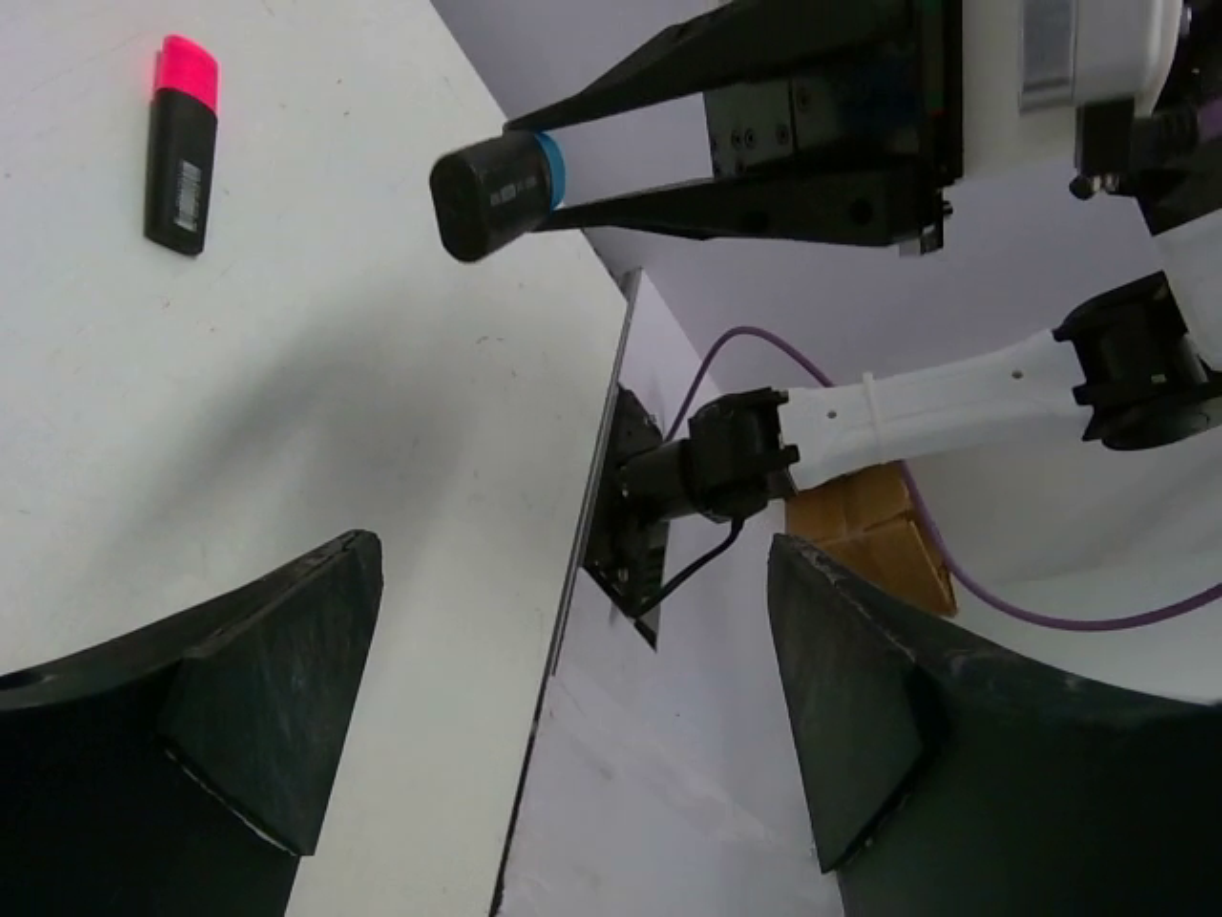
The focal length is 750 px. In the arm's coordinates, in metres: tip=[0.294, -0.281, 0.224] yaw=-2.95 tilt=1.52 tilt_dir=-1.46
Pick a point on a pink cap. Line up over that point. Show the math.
Pink cap: at (188, 71)
Going straight down, the gripper lands at: (45, 706)
Error right in the image ≈ -0.059 m (measured parallel to the ground, though from here the point appears right of the landing spot)
Error up in the image ≈ 0.271 m
Image right, in the arm's axes = (cos(yaw), sin(yaw)) = (cos(-2.95), sin(-2.95)) = (-0.982, -0.190)
Image up, in the arm's axes = (-sin(yaw), cos(yaw)) = (0.190, -0.982)
Move = error right × image right + error up × image up = -0.059 × (-0.982, -0.190) + 0.271 × (0.190, -0.982) = (0.109, -0.255) m
Target = tip + move = (0.294, -0.281) + (0.109, -0.255) = (0.403, -0.536) m
Distance to move = √(0.109² + (-0.255)²) = 0.277 m
Already lined up (within 0.02 m)? 0.277 ≥ 0.02, so no
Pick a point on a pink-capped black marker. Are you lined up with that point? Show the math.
Pink-capped black marker: at (176, 182)
Going straight down, the gripper lands at: (45, 706)
Error right in the image ≈ -0.041 m (measured parallel to the ground, though from here the point appears right of the landing spot)
Error up in the image ≈ 0.213 m
Image right, in the arm's axes = (cos(yaw), sin(yaw)) = (cos(-2.95), sin(-2.95)) = (-0.982, -0.190)
Image up, in the arm's axes = (-sin(yaw), cos(yaw)) = (0.190, -0.982)
Move = error right × image right + error up × image up = -0.041 × (-0.982, -0.190) + 0.213 × (0.190, -0.982) = (0.081, -0.201) m
Target = tip + move = (0.294, -0.281) + (0.081, -0.201) = (0.375, -0.482) m
Distance to move = √(0.081² + (-0.201)²) = 0.217 m
Lined up (within 0.02 m)? 0.217 ≥ 0.02, so no
